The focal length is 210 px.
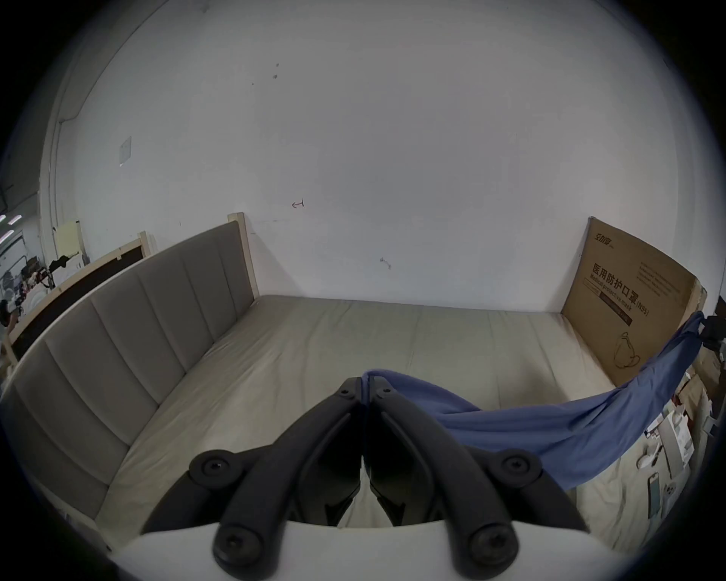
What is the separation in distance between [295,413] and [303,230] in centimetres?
62.8

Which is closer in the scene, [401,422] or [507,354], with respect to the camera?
[401,422]

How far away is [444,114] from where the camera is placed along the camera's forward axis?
523 millimetres

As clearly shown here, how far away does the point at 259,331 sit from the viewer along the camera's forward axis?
69.0 centimetres

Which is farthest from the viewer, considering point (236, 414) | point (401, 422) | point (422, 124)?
point (422, 124)

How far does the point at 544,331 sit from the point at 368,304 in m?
0.745

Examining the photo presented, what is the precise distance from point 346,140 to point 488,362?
845mm

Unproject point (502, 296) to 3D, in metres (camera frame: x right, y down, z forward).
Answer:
(0.597, 0.021, 0.800)

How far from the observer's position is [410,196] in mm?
680

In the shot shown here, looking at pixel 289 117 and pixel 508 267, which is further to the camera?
pixel 508 267

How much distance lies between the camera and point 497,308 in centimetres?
82.6

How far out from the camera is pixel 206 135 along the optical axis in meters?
0.603

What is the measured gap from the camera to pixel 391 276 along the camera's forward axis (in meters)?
0.827

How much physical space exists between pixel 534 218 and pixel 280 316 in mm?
1059

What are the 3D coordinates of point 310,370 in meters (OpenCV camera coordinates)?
(-0.143, 0.214, 0.549)

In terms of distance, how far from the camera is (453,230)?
71.3 centimetres

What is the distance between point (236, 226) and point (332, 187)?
0.411 meters

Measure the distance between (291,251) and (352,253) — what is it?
0.826 feet

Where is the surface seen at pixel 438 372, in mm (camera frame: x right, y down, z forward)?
(206, 221, 542)

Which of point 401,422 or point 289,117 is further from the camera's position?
point 289,117

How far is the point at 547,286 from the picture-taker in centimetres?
74.4

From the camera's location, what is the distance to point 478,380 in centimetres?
50.2

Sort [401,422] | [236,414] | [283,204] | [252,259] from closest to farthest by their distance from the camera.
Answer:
[401,422] → [236,414] → [283,204] → [252,259]
